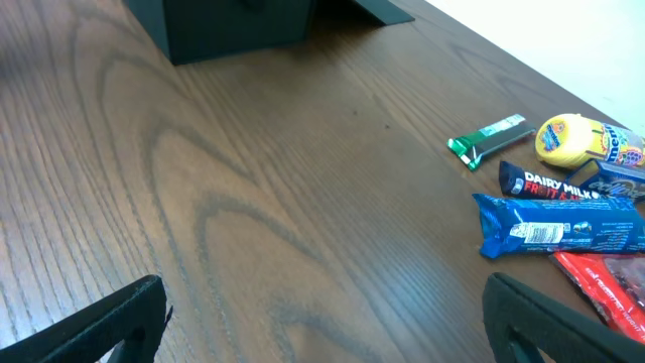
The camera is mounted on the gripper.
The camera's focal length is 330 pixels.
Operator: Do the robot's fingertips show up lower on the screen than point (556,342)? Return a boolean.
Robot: False.
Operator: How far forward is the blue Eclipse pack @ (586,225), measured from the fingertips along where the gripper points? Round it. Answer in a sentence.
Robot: The approach depth from the fingertips to the blue Eclipse pack @ (586,225) is about 16 cm.
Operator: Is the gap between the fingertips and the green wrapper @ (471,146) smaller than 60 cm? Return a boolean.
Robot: true
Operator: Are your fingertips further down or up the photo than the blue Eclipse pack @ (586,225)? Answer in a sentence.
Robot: The fingertips are further down in the photo.
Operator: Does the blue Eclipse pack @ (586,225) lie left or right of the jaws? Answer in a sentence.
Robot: To grasp the blue Eclipse pack @ (586,225), the jaws have to slide right.
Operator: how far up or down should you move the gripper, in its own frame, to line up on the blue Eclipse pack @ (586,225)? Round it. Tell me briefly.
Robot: Move the gripper 7 cm down.
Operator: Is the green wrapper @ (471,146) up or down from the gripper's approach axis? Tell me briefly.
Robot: The gripper should go down.
